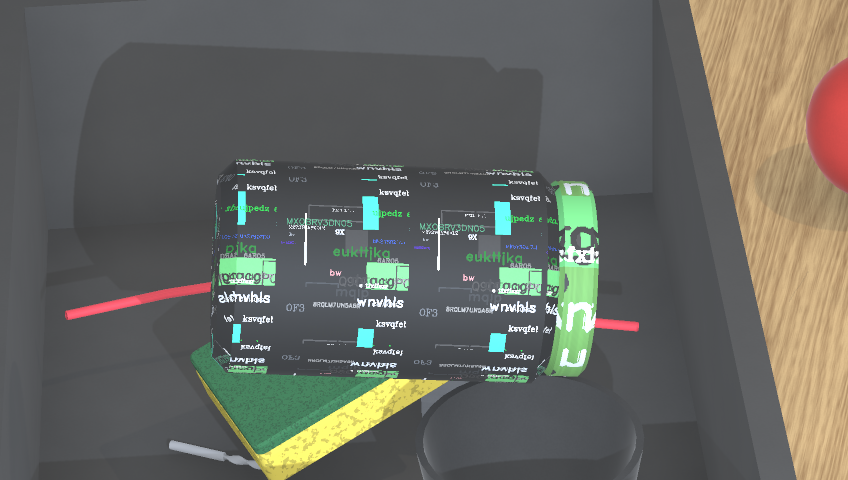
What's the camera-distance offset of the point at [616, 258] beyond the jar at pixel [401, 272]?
0.26 meters behind.

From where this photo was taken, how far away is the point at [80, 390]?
About 1.63 meters.

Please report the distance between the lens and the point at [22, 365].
Somewhere near 1.53 meters.

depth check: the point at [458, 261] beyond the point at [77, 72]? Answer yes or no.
No.

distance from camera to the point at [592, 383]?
Close to 1.49 meters.

